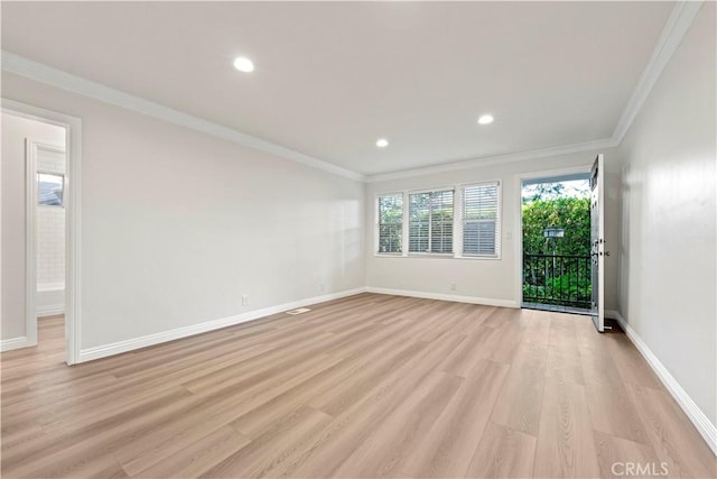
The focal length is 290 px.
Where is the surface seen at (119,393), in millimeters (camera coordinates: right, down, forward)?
(-1722, 1105, 2090)

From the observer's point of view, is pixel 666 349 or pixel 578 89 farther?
pixel 578 89

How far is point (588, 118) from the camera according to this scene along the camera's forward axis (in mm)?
3418

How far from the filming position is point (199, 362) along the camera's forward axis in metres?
2.61

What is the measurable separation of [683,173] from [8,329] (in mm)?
5987

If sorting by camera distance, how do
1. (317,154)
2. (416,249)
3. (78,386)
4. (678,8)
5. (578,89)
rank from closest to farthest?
(678,8)
(78,386)
(578,89)
(317,154)
(416,249)

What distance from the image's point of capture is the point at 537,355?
2.79m

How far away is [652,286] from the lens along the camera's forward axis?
8.25ft

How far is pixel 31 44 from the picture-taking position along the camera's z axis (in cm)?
214

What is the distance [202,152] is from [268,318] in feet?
7.68

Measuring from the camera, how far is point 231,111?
10.8 ft

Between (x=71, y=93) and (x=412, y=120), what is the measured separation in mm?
3356

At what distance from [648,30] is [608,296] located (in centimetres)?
348

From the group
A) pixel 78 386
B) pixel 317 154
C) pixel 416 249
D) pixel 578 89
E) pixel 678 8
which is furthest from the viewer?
pixel 416 249

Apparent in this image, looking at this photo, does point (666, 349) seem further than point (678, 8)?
Yes

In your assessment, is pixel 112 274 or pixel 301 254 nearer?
pixel 112 274

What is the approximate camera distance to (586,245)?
5.84 metres

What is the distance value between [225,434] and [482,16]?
296 centimetres

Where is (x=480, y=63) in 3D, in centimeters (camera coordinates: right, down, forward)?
(99, -143, 236)

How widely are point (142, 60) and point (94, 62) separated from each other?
41cm

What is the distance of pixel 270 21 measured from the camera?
6.33ft

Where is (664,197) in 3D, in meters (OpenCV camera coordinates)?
(2.38, -0.32, 2.26)

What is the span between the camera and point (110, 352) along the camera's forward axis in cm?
277
